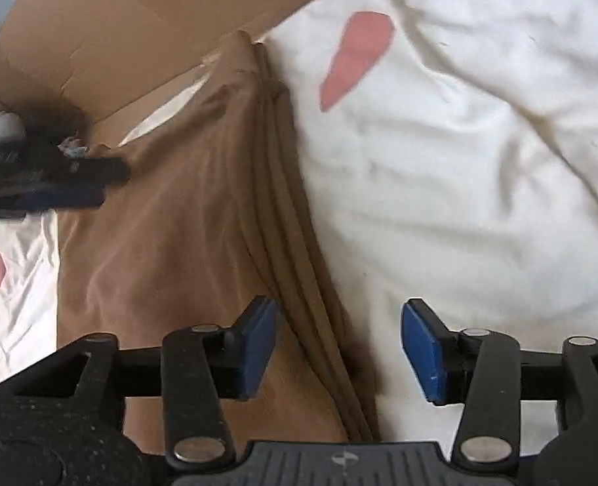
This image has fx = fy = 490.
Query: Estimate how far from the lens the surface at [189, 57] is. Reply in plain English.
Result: Maybe 52 centimeters.
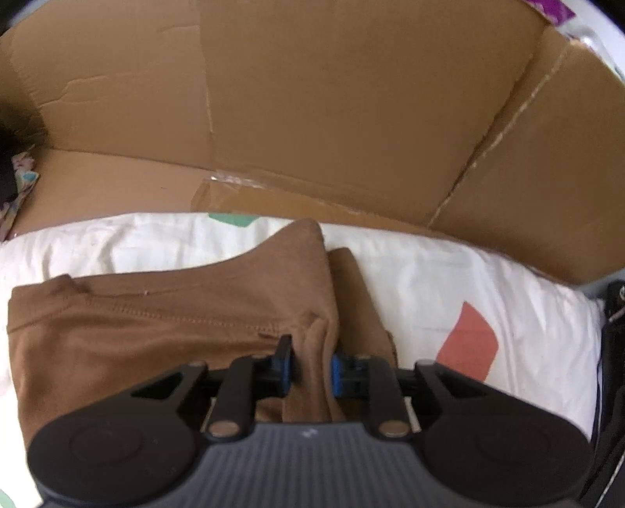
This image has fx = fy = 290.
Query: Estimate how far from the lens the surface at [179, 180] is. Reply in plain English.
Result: Maybe 22 centimeters.
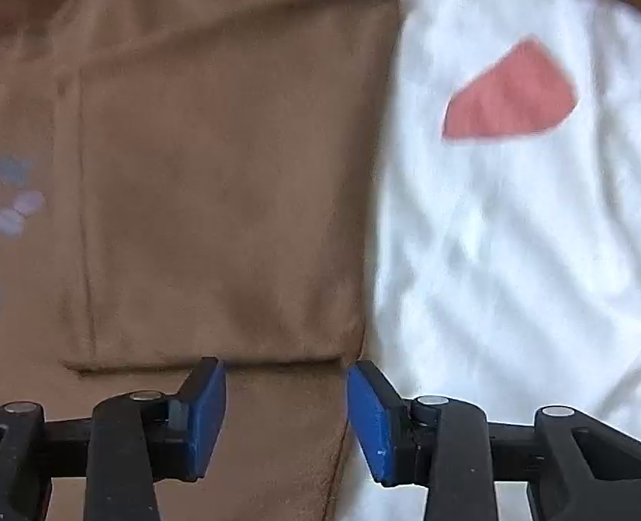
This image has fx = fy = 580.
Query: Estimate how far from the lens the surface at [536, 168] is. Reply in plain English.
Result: Maybe 25 centimeters.
